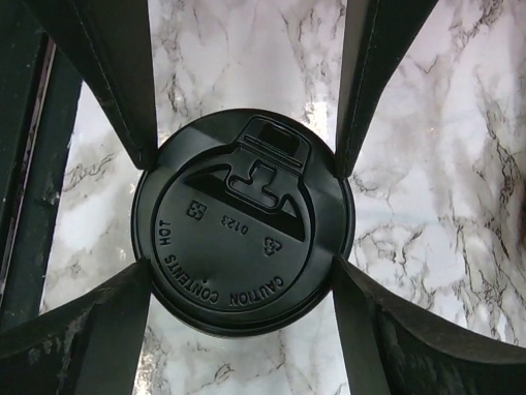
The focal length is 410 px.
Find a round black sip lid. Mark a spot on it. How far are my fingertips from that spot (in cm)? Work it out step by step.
Where the fingertips would meet: at (240, 273), depth ≈ 14.9 cm
Round black sip lid: at (244, 212), depth ≈ 15.0 cm
Ahead = object depth - fingertip depth = 15.0 - 14.9 = 0.1 cm
Right of the fingertips ≈ 0.1 cm
Down from the fingertips ≈ -2.2 cm
Distance = √(ahead² + right² + down²) = √(0.1² + 0.1² + (-2.2)²) = 2.2 cm
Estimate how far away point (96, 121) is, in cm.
28.9
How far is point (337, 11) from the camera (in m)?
0.305
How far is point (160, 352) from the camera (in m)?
0.256
